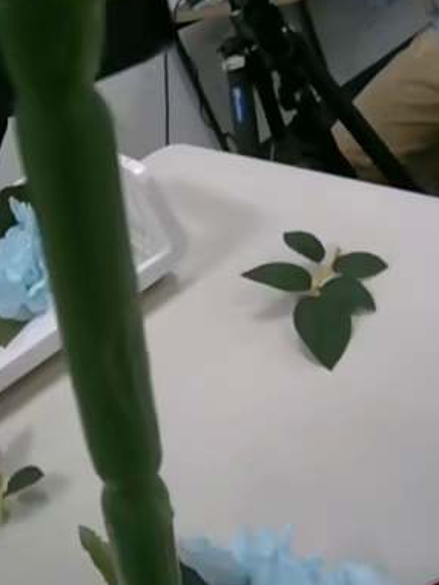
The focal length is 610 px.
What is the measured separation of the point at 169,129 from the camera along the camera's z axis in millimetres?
2200

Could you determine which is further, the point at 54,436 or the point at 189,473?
the point at 54,436

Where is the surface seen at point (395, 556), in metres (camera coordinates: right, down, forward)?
(0.092, 0.139, 0.322)

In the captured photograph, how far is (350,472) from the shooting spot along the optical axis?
37.3 cm

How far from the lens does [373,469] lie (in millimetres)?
369

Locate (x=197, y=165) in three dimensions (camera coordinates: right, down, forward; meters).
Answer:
(-0.033, -0.183, 0.871)

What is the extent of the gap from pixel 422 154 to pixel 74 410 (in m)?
1.148

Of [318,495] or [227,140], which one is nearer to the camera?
[318,495]

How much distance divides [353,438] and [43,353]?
324 mm

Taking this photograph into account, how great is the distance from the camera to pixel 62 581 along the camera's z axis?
392mm

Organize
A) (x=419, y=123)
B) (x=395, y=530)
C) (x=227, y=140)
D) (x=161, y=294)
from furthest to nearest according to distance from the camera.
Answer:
(x=227, y=140)
(x=419, y=123)
(x=161, y=294)
(x=395, y=530)

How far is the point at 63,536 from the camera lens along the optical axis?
423 millimetres

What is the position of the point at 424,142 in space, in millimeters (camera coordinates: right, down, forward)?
(459, -339, 1402)

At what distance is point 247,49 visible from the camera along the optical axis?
1.043 m

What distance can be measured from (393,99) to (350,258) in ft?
3.271

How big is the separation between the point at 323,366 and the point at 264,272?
0.107 m

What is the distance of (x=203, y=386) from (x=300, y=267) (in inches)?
5.31

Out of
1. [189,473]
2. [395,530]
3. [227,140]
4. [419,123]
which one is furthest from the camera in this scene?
[227,140]

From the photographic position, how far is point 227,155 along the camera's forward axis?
851mm

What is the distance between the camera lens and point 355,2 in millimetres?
2475

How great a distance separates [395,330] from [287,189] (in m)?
0.286

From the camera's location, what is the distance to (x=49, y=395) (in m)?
0.571
